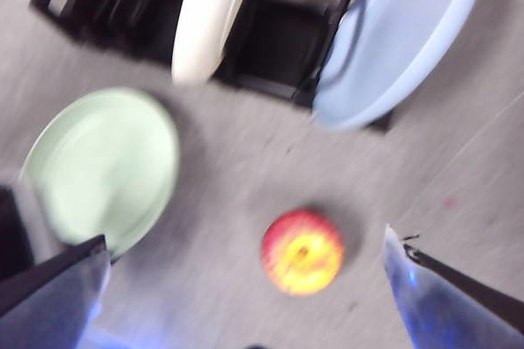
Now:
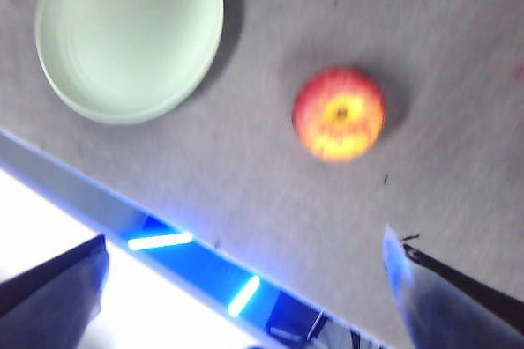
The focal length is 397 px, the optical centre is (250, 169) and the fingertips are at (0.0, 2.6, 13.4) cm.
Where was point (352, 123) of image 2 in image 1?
[314, 259]
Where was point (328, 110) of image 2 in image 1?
[292, 249]
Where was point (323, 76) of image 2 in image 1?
[285, 218]
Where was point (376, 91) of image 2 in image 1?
[332, 230]
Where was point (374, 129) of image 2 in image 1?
[335, 263]
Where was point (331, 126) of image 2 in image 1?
[296, 264]
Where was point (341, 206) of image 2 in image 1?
[315, 336]
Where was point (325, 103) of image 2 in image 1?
[289, 243]
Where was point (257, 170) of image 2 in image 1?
[233, 303]
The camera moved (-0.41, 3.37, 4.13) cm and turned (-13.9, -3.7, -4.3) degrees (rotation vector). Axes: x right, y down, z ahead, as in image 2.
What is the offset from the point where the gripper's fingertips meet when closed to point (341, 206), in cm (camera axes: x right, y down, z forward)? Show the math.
Match in image 1: (315, 336)
Lens distortion: small
Without the rotation = (315, 336) rotated by (13.9, 3.7, 4.3) degrees = (328, 237)
Disparity in y = 237 − 206 = 31 px
Pixels from centre = 237 − 169 = 68 px
Depth = (focal length × move down − pixels from centre × move ahead) / disparity = (397 × 3.37 − 68 × 4.13) / 31 = (1337.89 − 280.84) / 31 = 1057.05 / 31 = 34.1 cm
Right of the camera = (x − centre x) × depth / focal length = (341 − 250) × 34.1 / 397 = 7.8 cm
Down from the camera = (y − centre y) × depth / focal length = (206 − 169) × 34.1 / 397 = 3.2 cm
Offset = (right, down, depth) − fingertips = (7.8, 3.2, 34.1) − (0.0, 2.6, 13.4) = (7.8, 0.6, 20.7) cm
If I closed now, would that point be between the fingertips? no
